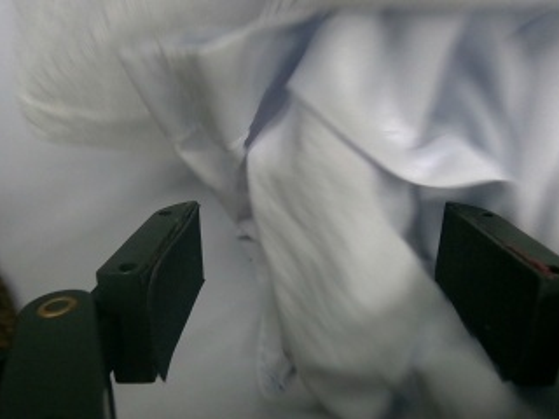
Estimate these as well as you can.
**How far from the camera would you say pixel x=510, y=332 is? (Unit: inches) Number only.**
3

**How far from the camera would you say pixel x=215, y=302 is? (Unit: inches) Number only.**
6

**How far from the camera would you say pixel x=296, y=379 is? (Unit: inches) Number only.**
6

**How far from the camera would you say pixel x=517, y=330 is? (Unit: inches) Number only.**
3

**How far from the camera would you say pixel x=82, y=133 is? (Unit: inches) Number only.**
7

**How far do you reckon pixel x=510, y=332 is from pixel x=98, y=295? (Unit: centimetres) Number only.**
7

